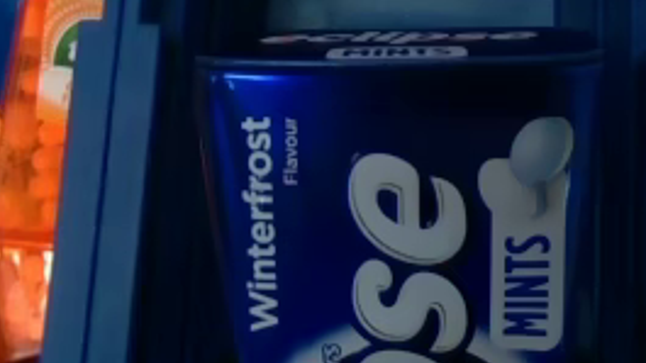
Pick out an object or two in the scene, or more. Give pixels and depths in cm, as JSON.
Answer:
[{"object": "dark blue mint pack", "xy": [408, 247], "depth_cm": 7.0}]

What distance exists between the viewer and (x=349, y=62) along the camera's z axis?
0.070 meters

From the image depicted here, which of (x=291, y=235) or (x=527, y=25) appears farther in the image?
(x=527, y=25)

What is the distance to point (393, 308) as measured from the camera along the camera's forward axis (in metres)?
0.071

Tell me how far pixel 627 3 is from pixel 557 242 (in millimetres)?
91

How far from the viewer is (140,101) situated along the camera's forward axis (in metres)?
0.143

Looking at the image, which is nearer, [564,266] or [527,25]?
[564,266]

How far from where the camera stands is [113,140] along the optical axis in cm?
14.3

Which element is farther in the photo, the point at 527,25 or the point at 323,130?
the point at 527,25

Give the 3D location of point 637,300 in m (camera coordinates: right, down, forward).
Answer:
(0.054, 0.021, 0.133)

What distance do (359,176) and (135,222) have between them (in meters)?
0.079

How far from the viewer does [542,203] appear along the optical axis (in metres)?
0.069

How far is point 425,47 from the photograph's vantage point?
3.01 inches

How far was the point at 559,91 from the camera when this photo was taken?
0.226 ft

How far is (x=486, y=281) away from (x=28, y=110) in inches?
5.70

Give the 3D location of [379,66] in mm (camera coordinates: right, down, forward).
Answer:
(5, -10, 70)

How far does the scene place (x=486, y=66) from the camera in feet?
0.228
